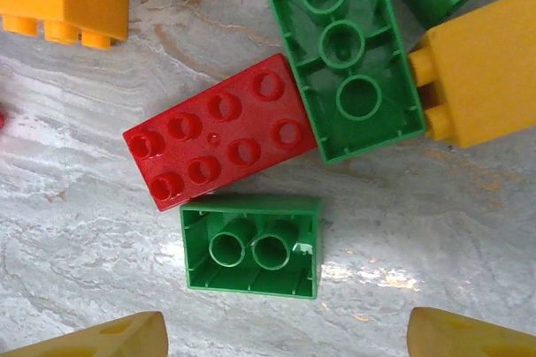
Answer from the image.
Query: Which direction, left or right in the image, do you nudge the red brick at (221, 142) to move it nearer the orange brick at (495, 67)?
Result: right
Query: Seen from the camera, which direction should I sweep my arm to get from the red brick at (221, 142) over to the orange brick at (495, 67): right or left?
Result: right
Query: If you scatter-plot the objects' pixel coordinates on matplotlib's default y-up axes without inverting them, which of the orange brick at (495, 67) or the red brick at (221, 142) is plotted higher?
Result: the red brick
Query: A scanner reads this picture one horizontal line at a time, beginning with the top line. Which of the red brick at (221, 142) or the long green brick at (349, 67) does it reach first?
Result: the long green brick
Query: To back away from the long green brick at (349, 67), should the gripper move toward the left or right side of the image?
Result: left
